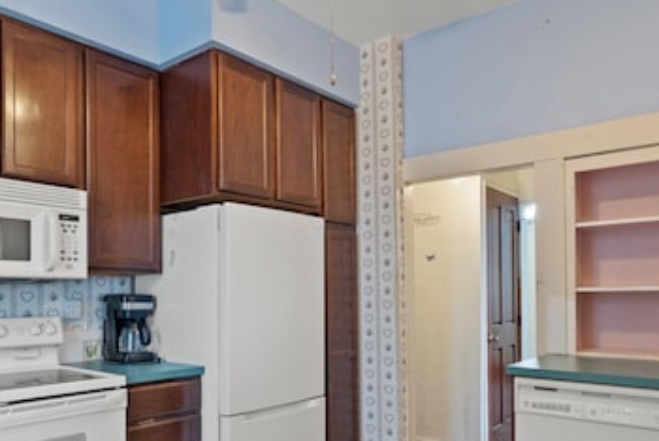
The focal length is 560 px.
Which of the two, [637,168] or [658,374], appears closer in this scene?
[658,374]

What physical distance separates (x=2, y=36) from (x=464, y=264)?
10.5 feet

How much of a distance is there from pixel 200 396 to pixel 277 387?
41 cm

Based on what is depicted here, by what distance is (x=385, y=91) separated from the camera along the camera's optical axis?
3.65m

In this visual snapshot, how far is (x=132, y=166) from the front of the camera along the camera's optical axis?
9.05 feet

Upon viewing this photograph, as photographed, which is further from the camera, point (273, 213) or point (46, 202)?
point (273, 213)

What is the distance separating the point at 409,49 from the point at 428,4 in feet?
1.43

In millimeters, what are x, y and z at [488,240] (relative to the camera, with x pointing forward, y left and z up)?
(4206, -1120, -164)

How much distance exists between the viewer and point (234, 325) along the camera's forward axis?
2.61 meters

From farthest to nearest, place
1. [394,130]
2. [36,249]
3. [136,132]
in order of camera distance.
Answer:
1. [394,130]
2. [136,132]
3. [36,249]

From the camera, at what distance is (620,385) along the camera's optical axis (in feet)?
7.23

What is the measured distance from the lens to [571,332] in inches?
116

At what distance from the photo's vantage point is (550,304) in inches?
119

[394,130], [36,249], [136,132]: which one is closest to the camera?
[36,249]

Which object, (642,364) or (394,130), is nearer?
(642,364)

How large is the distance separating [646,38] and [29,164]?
289 centimetres

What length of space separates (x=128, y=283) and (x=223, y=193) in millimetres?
798

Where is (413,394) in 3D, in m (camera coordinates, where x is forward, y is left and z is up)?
(3.46, -0.51, -1.09)

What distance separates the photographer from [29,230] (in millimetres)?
2213

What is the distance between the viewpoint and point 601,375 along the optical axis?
224cm

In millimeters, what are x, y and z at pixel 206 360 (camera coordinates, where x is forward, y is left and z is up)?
(2616, 607, -686)

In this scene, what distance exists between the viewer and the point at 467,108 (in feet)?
11.3

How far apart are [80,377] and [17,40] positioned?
4.77 feet
